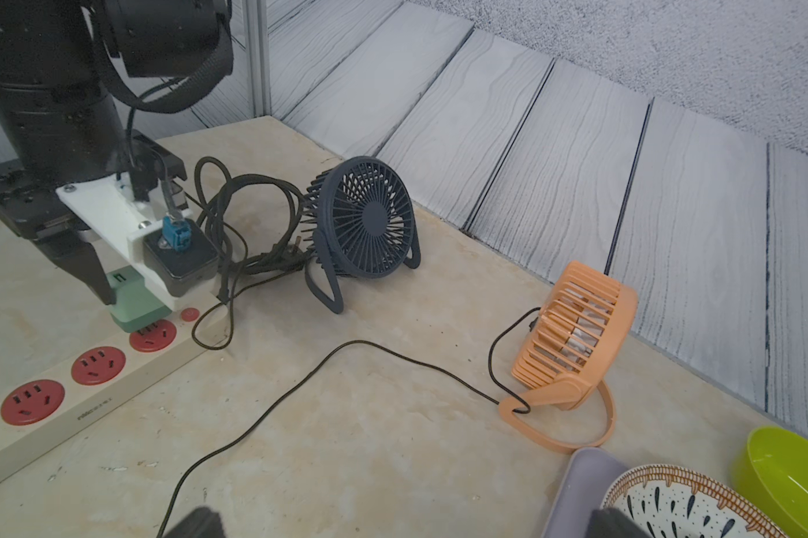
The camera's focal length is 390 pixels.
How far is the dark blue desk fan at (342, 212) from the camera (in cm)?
40.0
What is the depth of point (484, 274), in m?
0.546
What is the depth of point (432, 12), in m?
0.518
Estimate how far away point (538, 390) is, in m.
0.345
